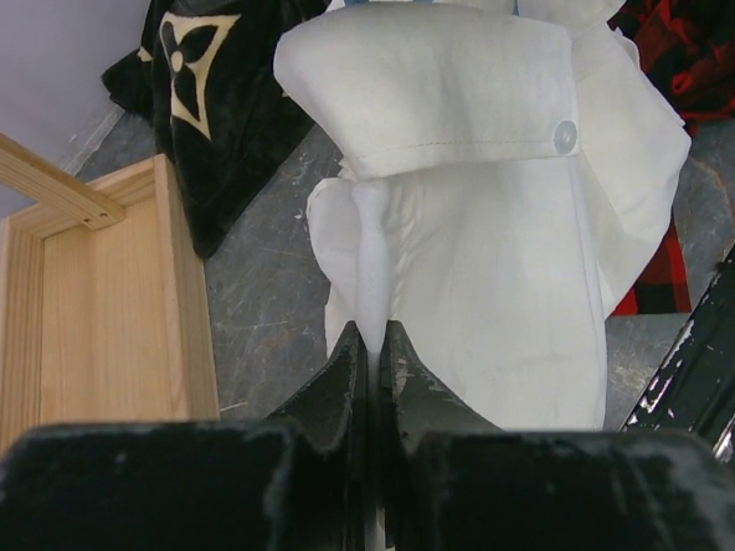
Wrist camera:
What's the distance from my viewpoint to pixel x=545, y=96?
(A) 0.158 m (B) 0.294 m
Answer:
A
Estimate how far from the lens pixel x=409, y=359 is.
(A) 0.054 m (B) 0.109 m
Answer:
B
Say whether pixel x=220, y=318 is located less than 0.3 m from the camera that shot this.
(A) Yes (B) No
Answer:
B
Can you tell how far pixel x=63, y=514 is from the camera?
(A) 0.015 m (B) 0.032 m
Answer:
B
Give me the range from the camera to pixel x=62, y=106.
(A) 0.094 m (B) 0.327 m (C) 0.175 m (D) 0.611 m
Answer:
D
